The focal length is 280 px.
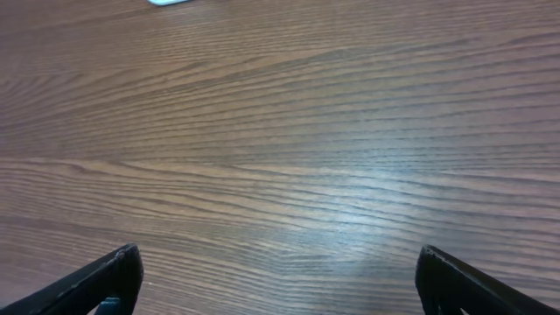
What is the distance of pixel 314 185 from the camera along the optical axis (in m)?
0.249

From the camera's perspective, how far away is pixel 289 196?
252mm

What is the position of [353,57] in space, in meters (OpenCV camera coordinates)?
(0.074, -0.095, 0.273)

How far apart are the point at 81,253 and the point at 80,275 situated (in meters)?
0.287

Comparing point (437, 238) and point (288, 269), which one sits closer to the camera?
point (437, 238)

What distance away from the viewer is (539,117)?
0.703 feet

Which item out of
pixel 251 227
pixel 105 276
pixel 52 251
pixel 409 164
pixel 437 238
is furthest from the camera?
pixel 52 251

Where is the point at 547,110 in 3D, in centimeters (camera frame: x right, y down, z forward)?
(20.5, -3.5, 21.4)

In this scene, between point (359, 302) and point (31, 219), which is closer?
point (359, 302)

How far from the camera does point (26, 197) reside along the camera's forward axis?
0.344 metres

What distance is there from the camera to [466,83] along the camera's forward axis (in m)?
0.236

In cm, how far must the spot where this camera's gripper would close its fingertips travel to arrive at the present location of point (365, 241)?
15.1

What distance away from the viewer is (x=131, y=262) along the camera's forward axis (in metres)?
0.089

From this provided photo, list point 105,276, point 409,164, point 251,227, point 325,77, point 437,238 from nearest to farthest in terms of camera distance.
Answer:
point 105,276 < point 437,238 < point 409,164 < point 251,227 < point 325,77

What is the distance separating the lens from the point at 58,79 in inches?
15.43

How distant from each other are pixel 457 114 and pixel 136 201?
314mm

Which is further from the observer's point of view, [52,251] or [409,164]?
[52,251]

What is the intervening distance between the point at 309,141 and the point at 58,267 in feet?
0.981

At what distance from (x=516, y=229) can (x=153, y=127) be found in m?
0.342

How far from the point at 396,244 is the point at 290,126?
136 mm

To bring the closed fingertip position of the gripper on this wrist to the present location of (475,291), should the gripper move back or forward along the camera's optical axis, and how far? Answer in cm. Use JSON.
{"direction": "back", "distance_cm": 2.8}

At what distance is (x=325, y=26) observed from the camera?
29.2 centimetres

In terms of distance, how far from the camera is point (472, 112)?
0.229m

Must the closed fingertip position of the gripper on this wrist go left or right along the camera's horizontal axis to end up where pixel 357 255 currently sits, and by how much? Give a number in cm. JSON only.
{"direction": "right", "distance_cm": 6.3}

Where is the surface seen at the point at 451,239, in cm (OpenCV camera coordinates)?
(12.9, 6.2, 20.8)

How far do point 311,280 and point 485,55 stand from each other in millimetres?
238

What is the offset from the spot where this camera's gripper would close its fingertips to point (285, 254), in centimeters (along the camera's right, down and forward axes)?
(0.7, 4.8, 14.4)
